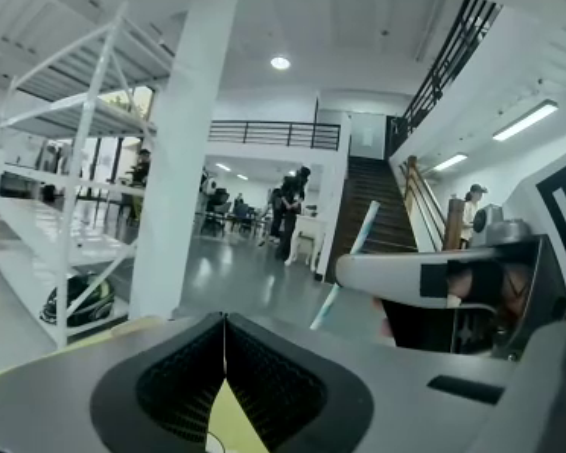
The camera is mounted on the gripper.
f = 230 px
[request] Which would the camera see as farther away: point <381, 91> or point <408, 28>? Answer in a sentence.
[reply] I think point <381, 91>.
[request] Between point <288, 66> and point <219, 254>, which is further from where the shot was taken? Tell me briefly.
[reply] Farther: point <288, 66>
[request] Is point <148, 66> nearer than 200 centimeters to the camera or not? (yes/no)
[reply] yes
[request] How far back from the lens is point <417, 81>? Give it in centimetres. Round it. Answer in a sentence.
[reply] It's about 524 centimeters away.
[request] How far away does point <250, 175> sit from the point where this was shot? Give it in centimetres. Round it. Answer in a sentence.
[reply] The camera is 680 centimeters from point <250, 175>.
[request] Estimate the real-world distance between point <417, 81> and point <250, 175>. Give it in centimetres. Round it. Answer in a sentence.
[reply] I'd say 537 centimeters.
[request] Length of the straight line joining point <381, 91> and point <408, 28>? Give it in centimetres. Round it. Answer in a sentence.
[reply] It's about 194 centimeters.
